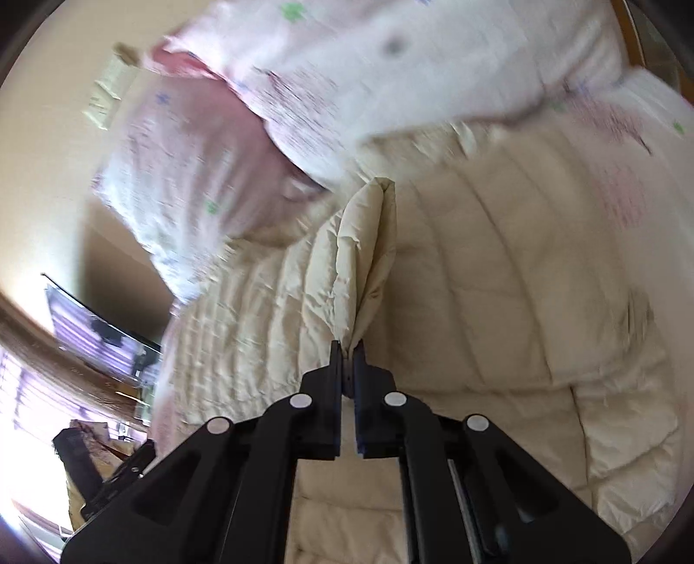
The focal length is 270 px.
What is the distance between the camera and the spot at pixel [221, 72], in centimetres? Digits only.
22.7
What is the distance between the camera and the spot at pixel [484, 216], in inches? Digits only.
6.2
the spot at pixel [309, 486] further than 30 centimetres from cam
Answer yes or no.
no
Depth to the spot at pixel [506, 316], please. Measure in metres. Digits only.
0.123
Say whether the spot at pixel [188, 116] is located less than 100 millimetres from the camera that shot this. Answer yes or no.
no
